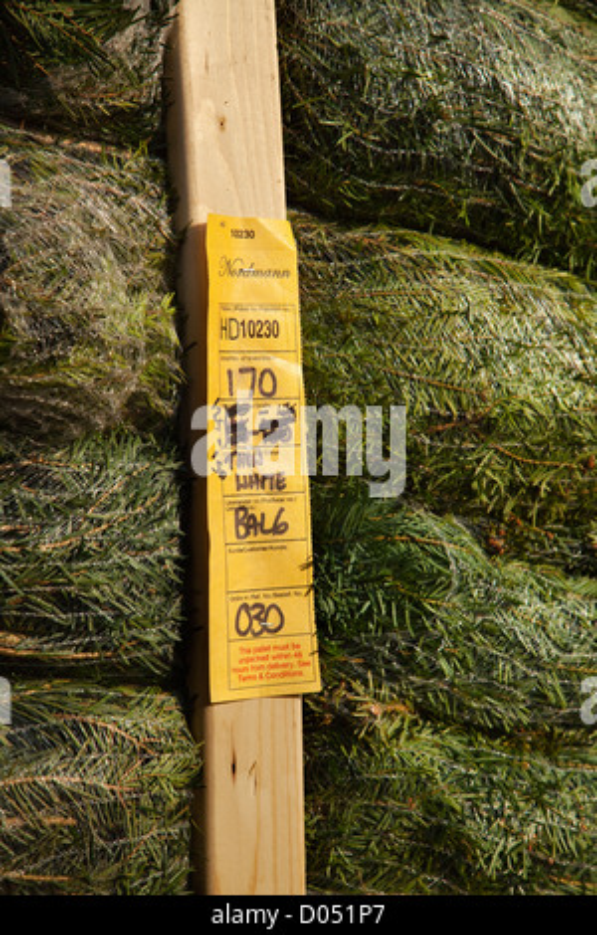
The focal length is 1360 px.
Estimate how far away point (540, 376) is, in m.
0.916
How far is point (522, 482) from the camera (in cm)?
91.0
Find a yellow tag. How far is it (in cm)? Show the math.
Position in the image: (257, 466)
Edge pixels: (249, 219), (261, 693)
Size in pixels = sqrt((261 - 249)**2 + (693 - 219)**2) = 474 px
Real size ~ 29.0 cm
Distance = focal length * real size / size in pixels = 1360 * 29.0 / 474 = 83.2 cm
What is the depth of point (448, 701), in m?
0.866
